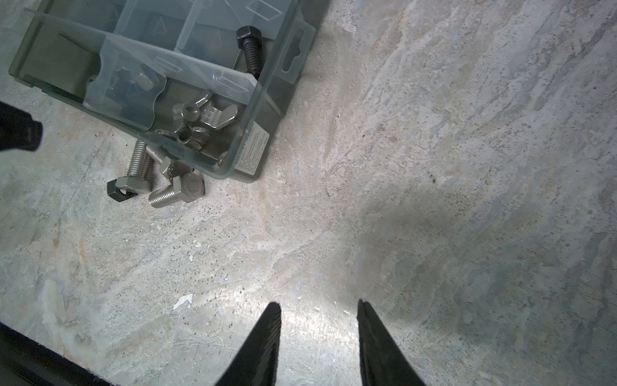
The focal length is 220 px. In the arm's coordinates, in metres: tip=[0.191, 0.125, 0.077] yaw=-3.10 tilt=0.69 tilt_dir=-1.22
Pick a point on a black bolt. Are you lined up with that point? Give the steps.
Black bolt: pixel (247, 35)
Spot straight below the gripper: (336, 280)
Gap right in the image: about -0.071 m
Gap up in the image: about 0.192 m
Image right, in the arm's axes = (cos(yaw), sin(yaw)) = (cos(-3.10), sin(-3.10)) = (-0.999, -0.042)
Image up, in the arm's axes = (-sin(yaw), cos(yaw)) = (0.042, -0.999)
Move = gap right * image right + gap up * image up = -0.071 * (-0.999, -0.042) + 0.192 * (0.042, -0.999) = (0.079, -0.189) m
Target = tip + move = (0.191, 0.125) + (0.079, -0.189) = (0.270, -0.064) m
Distance to move = sqrt(0.079^2 + (-0.189)^2) = 0.205 m
Lined up (within 0.02 m)? 0.205 >= 0.02, so no
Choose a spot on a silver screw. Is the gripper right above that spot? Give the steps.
Silver screw: pixel (185, 189)
Spot straight below the gripper: (336, 280)
Gap right in the image: about -0.126 m
Gap up in the image: about 0.066 m
Image right, in the arm's axes = (cos(yaw), sin(yaw)) = (cos(-3.10), sin(-3.10)) = (-0.999, -0.042)
Image up, in the arm's axes = (-sin(yaw), cos(yaw)) = (0.042, -0.999)
Move = gap right * image right + gap up * image up = -0.126 * (-0.999, -0.042) + 0.066 * (0.042, -0.999) = (0.129, -0.061) m
Target = tip + move = (0.191, 0.125) + (0.129, -0.061) = (0.320, 0.064) m
Distance to move = sqrt(0.129^2 + (-0.061)^2) = 0.143 m
Lined up (within 0.02 m)? 0.143 >= 0.02, so no
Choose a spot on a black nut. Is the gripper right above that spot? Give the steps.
Black nut: pixel (114, 192)
Spot straight below the gripper: (336, 280)
Gap right in the image: about -0.207 m
Gap up in the image: about 0.069 m
Image right, in the arm's axes = (cos(yaw), sin(yaw)) = (cos(-3.10), sin(-3.10)) = (-0.999, -0.042)
Image up, in the arm's axes = (-sin(yaw), cos(yaw)) = (0.042, -0.999)
Move = gap right * image right + gap up * image up = -0.207 * (-0.999, -0.042) + 0.069 * (0.042, -0.999) = (0.210, -0.060) m
Target = tip + move = (0.191, 0.125) + (0.210, -0.060) = (0.401, 0.065) m
Distance to move = sqrt(0.210^2 + (-0.060)^2) = 0.218 m
Lined up (within 0.02 m)? 0.218 >= 0.02, so no
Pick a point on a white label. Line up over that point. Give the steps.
White label: pixel (249, 158)
Spot straight below the gripper: (336, 280)
Gap right in the image: about -0.062 m
Gap up in the image: about 0.085 m
Image right, in the arm's axes = (cos(yaw), sin(yaw)) = (cos(-3.10), sin(-3.10)) = (-0.999, -0.042)
Image up, in the arm's axes = (-sin(yaw), cos(yaw)) = (0.042, -0.999)
Move = gap right * image right + gap up * image up = -0.062 * (-0.999, -0.042) + 0.085 * (0.042, -0.999) = (0.066, -0.082) m
Target = tip + move = (0.191, 0.125) + (0.066, -0.082) = (0.257, 0.043) m
Distance to move = sqrt(0.066^2 + (-0.082)^2) = 0.105 m
Lined up to begin with (within 0.02 m)? 0.105 >= 0.02, so no
